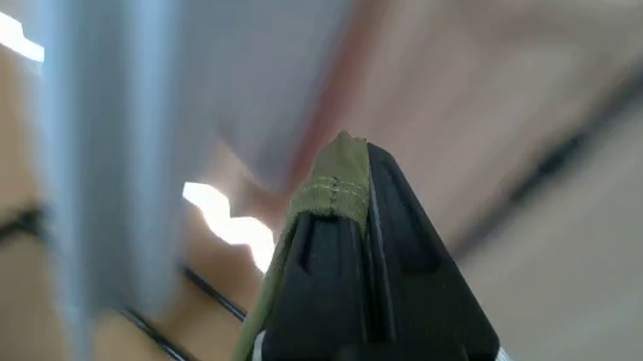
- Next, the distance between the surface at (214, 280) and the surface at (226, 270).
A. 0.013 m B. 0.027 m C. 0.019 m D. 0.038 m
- D.
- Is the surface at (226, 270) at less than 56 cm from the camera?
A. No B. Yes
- A.
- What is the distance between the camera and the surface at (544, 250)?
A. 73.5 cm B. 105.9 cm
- A.
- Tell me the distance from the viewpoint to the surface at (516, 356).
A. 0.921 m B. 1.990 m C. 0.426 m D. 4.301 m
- A.
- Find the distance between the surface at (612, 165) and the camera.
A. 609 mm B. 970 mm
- A.
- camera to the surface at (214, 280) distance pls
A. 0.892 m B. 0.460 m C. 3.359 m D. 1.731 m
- A.
